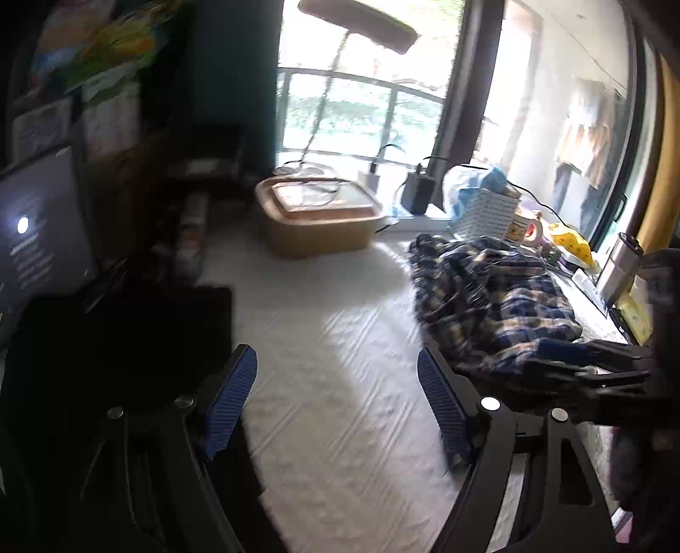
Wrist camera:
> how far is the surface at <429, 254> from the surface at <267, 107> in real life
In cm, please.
29.0 cm.
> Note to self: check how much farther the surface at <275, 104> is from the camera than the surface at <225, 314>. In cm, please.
9.3 cm.
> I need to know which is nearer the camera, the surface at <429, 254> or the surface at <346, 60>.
The surface at <429, 254>.
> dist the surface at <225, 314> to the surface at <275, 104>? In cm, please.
28.5 cm.
